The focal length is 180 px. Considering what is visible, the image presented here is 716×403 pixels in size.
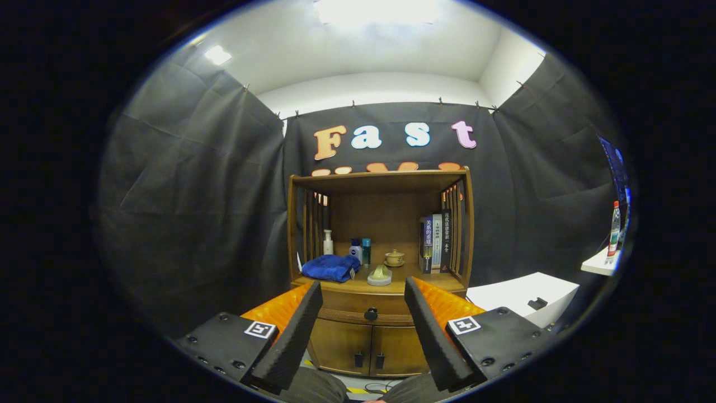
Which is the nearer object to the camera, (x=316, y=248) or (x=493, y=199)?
(x=316, y=248)

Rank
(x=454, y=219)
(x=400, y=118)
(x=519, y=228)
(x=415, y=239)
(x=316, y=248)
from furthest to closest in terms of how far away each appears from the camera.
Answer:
(x=400, y=118), (x=519, y=228), (x=415, y=239), (x=316, y=248), (x=454, y=219)

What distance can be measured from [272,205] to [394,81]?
2203 mm

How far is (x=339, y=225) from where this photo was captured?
0.939 meters

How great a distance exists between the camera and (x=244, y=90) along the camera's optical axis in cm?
91.6

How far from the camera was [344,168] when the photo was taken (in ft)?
5.123

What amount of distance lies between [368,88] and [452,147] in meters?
1.384

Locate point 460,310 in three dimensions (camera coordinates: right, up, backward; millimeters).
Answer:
(58, -70, -82)

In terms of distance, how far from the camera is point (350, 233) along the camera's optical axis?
924mm

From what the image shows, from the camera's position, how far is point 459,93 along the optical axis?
1.579 metres

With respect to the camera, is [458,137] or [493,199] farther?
[458,137]

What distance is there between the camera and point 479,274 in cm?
114.5

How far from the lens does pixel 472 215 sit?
0.470 meters

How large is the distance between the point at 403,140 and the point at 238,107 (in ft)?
4.630

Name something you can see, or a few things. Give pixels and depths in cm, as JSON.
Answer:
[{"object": "wooden cabinet", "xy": [380, 268], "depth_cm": 58.3}]

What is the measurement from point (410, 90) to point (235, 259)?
2520 millimetres

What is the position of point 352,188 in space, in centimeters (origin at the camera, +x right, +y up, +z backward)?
(-4.3, 9.6, -76.5)

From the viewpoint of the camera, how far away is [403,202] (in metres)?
0.886
